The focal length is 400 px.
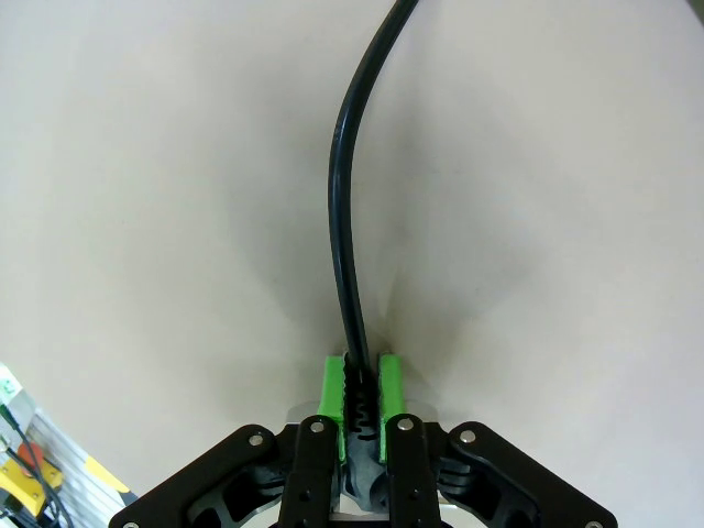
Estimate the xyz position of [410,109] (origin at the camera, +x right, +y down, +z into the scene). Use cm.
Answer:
(2.0, -5.5, 12.5)

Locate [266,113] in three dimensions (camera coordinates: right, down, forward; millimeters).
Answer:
(-30, -55, 128)

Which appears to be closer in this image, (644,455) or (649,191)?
(649,191)

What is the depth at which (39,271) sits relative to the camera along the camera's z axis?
15.1cm

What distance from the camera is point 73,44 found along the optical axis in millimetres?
120

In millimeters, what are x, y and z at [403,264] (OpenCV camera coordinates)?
(18, -3, 141)

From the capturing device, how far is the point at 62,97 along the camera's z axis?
0.416 ft

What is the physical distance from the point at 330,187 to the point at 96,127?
102mm

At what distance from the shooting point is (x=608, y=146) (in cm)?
12.3

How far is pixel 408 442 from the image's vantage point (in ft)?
0.311

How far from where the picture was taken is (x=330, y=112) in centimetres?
12.7

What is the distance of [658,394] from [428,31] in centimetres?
19.8

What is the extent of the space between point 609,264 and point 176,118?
176 mm

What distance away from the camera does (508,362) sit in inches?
5.94

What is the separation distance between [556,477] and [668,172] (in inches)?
5.09

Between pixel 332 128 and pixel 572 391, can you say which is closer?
pixel 332 128

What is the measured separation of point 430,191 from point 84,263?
148 millimetres

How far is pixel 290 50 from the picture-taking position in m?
0.121

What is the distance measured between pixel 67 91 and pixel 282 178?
10.7 centimetres

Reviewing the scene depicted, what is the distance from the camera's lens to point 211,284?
0.148 m

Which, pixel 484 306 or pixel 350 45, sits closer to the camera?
pixel 350 45
